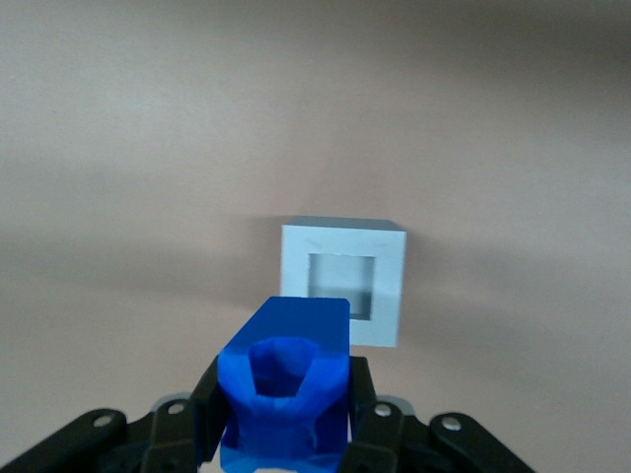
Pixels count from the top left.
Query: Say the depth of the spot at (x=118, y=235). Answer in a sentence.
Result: Relative to the camera, the spot at (x=118, y=235) sits at a depth of 36.3 centimetres.
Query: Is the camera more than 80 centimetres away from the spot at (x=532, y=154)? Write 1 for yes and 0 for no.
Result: 0
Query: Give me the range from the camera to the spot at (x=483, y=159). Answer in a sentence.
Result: The estimated depth of the spot at (x=483, y=159) from the camera is 34.3 centimetres.
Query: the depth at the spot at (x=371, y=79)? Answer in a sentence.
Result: The spot at (x=371, y=79) lies at roughly 33.6 centimetres from the camera.
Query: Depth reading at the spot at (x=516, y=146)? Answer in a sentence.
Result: The image puts the spot at (x=516, y=146) at a depth of 34.1 centimetres.
